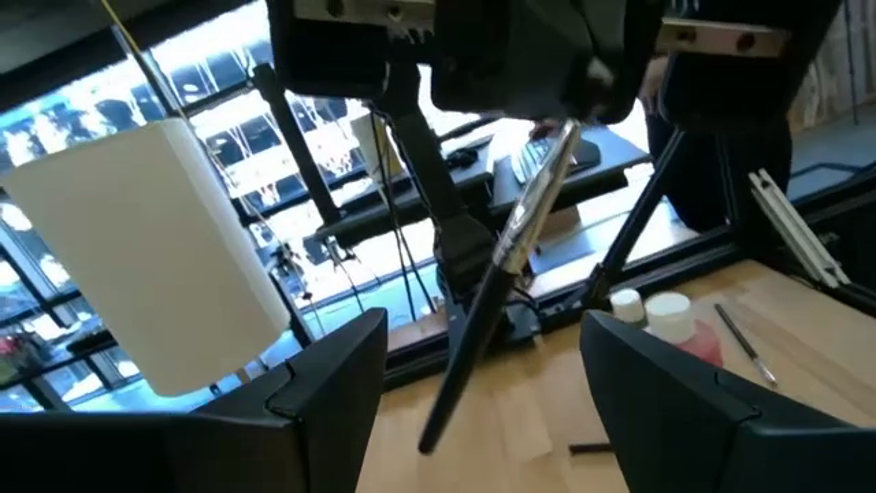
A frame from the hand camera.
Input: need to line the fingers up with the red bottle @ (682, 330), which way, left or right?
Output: right
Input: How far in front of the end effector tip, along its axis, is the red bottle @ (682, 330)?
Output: 5.9 in
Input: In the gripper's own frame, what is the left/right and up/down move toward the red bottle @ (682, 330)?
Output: right by 5.6 in, then down by 3.5 in
